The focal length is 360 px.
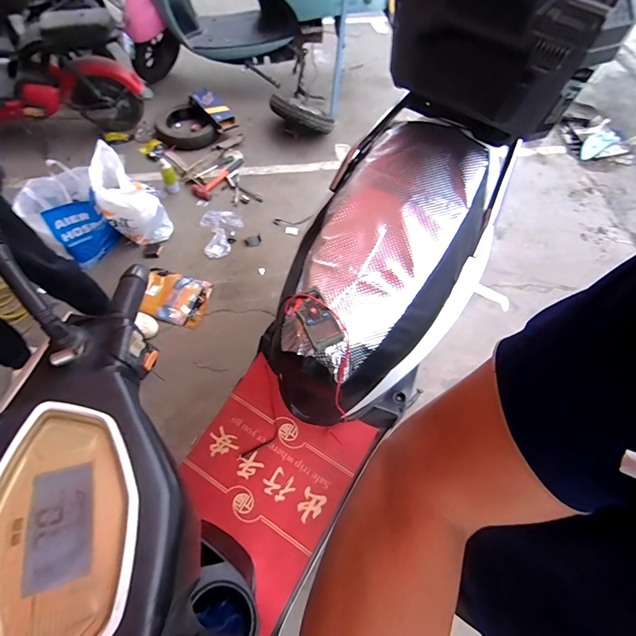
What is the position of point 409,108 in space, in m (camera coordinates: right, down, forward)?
(0.216, -0.497, 0.841)

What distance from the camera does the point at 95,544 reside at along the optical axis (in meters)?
0.26

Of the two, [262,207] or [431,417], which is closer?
[431,417]

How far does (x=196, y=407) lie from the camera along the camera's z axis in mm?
1317

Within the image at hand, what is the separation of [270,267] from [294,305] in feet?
3.38

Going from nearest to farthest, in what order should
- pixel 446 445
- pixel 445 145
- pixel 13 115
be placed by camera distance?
1. pixel 446 445
2. pixel 445 145
3. pixel 13 115

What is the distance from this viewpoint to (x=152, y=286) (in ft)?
4.84

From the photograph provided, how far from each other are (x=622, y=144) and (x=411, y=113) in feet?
5.54

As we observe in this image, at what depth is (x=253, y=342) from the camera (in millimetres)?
1463

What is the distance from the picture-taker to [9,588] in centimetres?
22.7

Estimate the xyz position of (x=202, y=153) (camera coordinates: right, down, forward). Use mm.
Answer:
(-610, -867, 1872)

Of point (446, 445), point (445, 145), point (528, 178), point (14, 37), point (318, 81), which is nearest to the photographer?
point (446, 445)

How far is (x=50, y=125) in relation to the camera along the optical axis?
5.581ft

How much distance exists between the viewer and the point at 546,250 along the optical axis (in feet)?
5.29

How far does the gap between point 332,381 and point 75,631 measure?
478 mm

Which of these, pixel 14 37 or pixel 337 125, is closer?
pixel 14 37

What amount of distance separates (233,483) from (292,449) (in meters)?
0.16

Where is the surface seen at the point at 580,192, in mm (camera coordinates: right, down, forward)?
(1262, -601, 1708)

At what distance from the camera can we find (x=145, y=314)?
141.8 cm

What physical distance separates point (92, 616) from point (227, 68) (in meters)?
2.30

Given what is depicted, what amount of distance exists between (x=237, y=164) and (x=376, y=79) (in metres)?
1.08

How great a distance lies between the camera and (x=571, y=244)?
160.9 centimetres

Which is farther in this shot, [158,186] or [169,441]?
[158,186]
